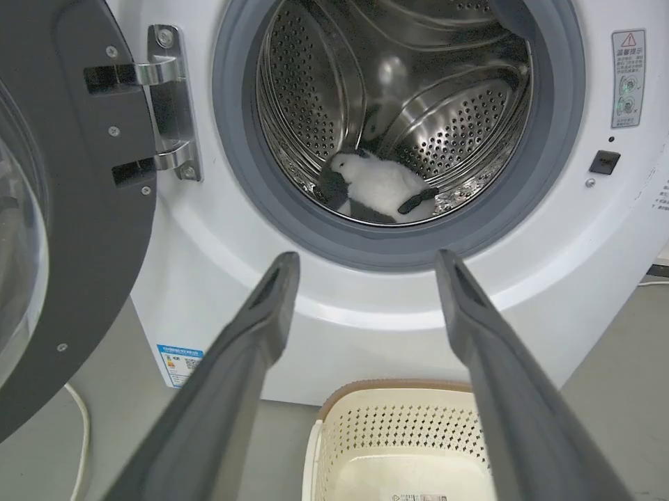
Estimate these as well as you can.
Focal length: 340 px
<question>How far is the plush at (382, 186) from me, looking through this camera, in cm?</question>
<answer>about 54.6 cm</answer>
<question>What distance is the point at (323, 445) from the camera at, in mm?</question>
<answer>about 427 mm</answer>
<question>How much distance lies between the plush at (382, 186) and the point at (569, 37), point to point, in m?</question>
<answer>about 0.331 m</answer>
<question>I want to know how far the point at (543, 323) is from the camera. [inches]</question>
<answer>about 15.4 in</answer>
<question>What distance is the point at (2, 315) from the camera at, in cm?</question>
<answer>about 21.6 cm</answer>
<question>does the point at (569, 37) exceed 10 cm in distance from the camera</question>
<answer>yes</answer>
